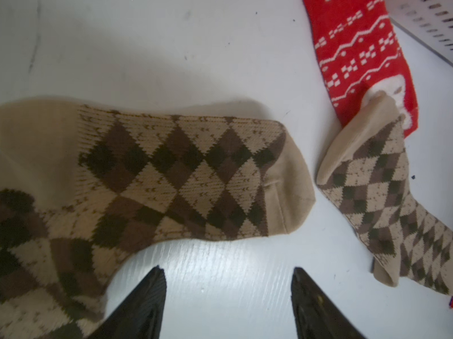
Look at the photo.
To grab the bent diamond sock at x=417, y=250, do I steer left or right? Right.
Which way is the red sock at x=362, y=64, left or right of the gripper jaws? Right.
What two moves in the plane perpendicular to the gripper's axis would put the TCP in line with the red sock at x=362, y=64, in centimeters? Right: 9.9 cm, up: 8.9 cm.
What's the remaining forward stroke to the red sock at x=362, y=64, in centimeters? 9.5 cm.
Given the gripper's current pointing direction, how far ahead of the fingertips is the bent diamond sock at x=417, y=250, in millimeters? 98 mm.
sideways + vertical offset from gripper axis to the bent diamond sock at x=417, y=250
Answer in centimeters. Right: 22.6 cm, down: 9.5 cm.
